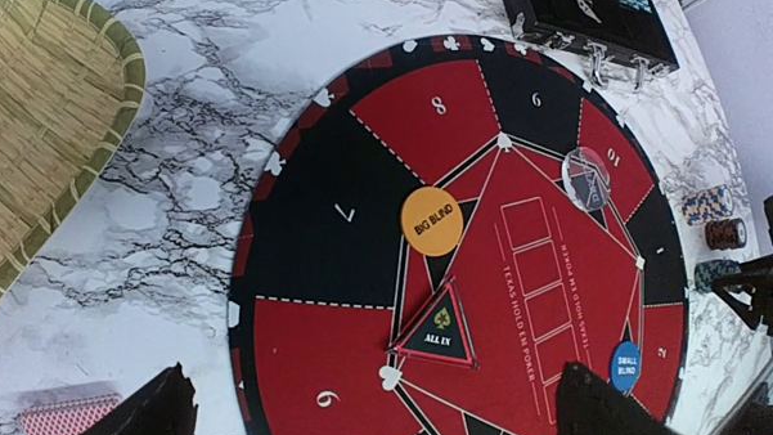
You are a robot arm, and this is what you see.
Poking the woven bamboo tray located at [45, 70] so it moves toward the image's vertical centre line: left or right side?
left
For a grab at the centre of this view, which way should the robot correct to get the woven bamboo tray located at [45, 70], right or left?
left
